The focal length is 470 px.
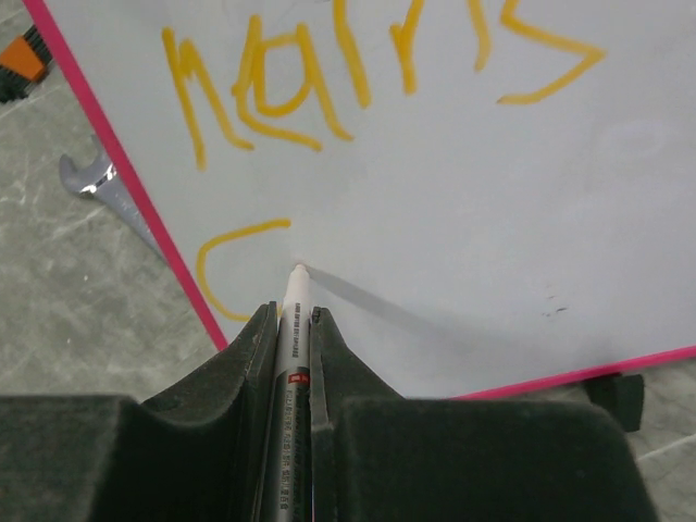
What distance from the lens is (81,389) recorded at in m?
0.297

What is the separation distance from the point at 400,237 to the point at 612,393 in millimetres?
129

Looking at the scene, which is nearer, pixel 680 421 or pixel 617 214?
pixel 617 214

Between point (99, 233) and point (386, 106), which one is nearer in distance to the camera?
point (386, 106)

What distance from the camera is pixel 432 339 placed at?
0.715 feet

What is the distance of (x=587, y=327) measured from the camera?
0.724ft

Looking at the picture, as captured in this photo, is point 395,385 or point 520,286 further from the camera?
point 395,385

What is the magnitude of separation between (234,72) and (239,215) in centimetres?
5.2

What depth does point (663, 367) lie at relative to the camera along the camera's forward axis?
0.825 ft

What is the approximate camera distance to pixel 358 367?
0.096 m

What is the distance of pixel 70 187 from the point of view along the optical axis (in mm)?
337

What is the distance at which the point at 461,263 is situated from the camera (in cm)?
19.7

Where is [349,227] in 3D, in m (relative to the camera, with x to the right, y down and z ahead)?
(0.000, -0.013, 0.185)

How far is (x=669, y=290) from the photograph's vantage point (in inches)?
8.36

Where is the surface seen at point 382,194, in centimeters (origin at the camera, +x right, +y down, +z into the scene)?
(1.2, -2.5, 17.8)

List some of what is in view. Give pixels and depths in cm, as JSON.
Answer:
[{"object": "white marker", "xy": [295, 294], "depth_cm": 15.6}]

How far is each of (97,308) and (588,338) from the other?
0.970 ft

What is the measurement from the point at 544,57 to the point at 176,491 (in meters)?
0.164
